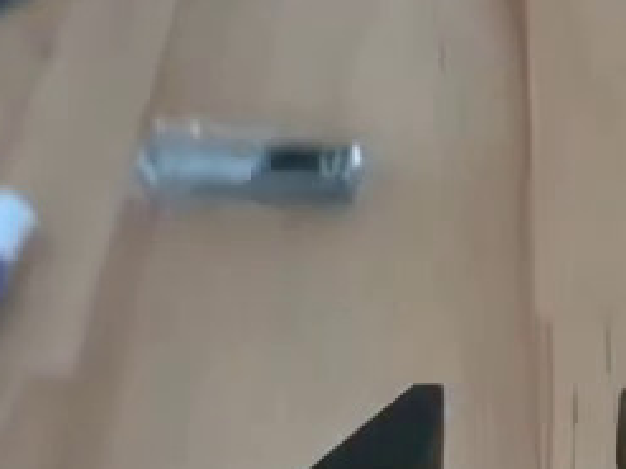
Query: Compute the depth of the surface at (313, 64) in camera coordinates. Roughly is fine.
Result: approximately 31 cm
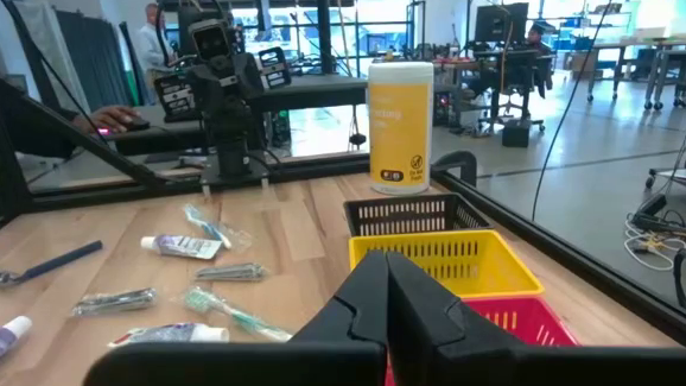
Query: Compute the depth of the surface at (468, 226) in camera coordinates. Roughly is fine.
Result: approximately 47 cm
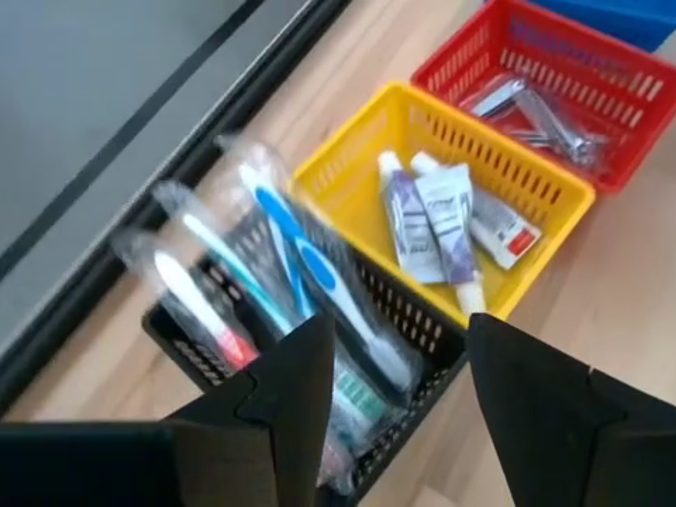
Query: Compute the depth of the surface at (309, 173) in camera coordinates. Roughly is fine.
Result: approximately 29 cm
